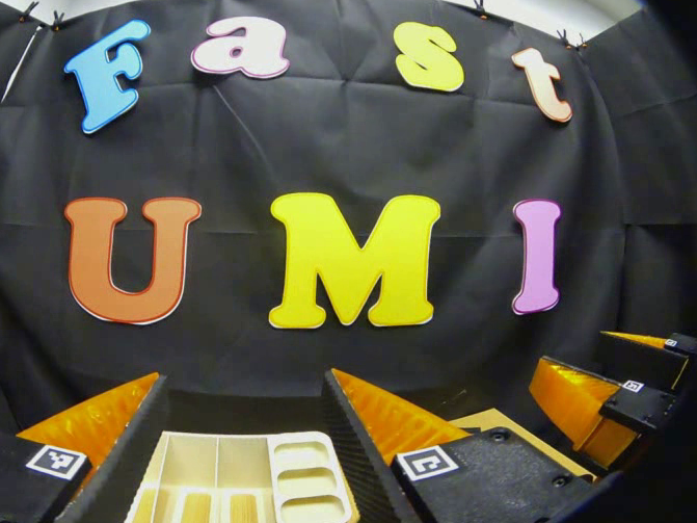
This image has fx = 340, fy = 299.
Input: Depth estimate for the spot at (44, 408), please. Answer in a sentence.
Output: The camera is separated from the spot at (44, 408) by 0.465 metres.
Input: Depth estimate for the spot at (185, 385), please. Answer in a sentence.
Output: The camera is separated from the spot at (185, 385) by 0.549 metres.
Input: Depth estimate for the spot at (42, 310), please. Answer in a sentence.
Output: The camera is separated from the spot at (42, 310) by 0.447 metres.
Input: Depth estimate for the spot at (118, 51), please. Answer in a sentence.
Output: The camera is separated from the spot at (118, 51) by 0.483 metres.
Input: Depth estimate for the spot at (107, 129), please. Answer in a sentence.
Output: The camera is separated from the spot at (107, 129) by 0.485 metres.
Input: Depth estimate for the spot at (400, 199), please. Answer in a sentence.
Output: The camera is separated from the spot at (400, 199) by 0.617 metres.
